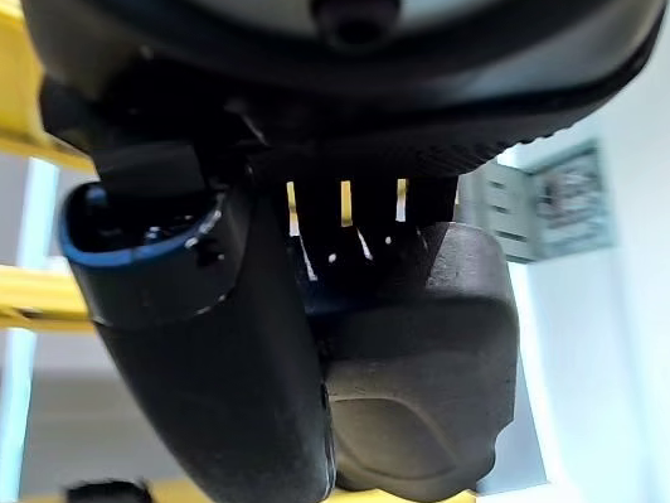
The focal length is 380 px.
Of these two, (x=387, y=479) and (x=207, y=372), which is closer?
(x=207, y=372)

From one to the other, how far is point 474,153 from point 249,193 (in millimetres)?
41

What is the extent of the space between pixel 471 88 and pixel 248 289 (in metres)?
0.046

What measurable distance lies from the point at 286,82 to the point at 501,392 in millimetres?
95

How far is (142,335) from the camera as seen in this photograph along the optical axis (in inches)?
2.40

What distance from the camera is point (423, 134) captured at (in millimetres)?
64

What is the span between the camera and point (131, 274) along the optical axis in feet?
0.184

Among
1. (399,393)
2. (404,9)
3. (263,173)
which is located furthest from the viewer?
(399,393)

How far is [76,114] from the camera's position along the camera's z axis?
0.057 m

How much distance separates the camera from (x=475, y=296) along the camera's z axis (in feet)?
0.303

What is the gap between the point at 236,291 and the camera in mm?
62

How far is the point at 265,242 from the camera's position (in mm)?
67

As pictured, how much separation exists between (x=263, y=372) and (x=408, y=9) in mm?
59

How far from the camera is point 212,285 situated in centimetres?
5.9

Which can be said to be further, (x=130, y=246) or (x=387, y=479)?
(x=387, y=479)

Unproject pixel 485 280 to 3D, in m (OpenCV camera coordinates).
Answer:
(0.038, 0.008, 0.096)

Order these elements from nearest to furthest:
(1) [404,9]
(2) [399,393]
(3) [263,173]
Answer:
(1) [404,9]
(3) [263,173]
(2) [399,393]

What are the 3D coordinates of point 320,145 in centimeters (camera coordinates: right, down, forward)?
(-0.3, -1.8, 6.6)

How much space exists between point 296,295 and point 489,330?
5.1 cm

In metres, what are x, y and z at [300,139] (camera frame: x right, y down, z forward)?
(-0.006, -0.018, 0.064)

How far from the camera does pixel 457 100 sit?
0.059 m

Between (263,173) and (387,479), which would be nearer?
(263,173)

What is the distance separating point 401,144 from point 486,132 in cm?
1.4
